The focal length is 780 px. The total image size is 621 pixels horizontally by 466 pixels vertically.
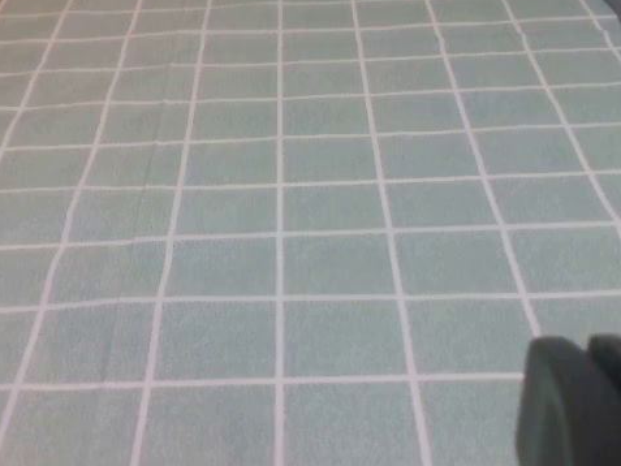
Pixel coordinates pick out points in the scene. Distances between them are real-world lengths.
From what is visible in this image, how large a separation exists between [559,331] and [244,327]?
0.394ft

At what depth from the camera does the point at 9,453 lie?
26.4 cm

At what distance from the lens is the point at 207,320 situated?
0.309 metres

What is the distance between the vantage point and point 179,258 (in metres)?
0.338

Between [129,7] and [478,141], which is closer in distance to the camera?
[478,141]

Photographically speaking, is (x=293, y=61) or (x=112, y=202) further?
(x=293, y=61)

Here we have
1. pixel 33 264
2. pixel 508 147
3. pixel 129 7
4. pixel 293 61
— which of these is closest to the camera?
pixel 33 264

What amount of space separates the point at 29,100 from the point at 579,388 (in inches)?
16.23

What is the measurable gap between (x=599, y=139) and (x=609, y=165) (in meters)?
0.022

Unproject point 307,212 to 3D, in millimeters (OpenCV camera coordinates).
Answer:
(-1, -9, 360)

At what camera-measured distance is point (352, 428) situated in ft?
0.885

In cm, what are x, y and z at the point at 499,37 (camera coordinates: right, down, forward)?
(11.4, -11.9, 48.6)

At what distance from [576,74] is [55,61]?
0.305 m

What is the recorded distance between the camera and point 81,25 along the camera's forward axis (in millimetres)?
516

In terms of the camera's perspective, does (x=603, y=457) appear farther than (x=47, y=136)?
No

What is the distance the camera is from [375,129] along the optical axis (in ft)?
1.354

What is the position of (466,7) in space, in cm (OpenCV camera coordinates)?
(10.1, -14.6, 51.9)

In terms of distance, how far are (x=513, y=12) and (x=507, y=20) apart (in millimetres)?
12

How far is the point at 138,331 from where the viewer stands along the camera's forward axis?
12.05 inches

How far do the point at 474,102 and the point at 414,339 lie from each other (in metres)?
0.178

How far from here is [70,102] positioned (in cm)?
44.1

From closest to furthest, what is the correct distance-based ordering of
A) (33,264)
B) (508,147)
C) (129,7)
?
(33,264) → (508,147) → (129,7)

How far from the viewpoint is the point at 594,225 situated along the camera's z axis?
0.350 metres
